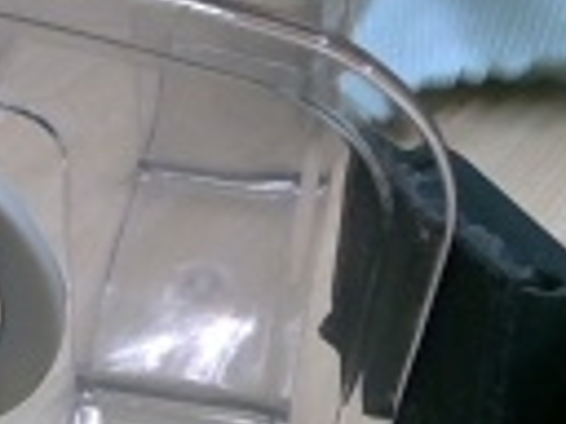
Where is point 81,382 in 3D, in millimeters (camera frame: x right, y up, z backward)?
(-47, -39, -221)

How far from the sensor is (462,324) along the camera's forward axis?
0.268 ft

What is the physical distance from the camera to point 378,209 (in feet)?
0.272

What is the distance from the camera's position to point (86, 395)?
21.9 centimetres

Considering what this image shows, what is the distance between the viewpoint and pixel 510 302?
7.6 centimetres

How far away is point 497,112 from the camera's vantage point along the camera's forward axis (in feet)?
1.072

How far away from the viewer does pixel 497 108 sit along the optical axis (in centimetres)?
32.8

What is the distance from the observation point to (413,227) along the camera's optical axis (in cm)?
8.2

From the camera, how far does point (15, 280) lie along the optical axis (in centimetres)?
8.6

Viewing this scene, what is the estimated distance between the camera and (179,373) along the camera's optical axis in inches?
9.00
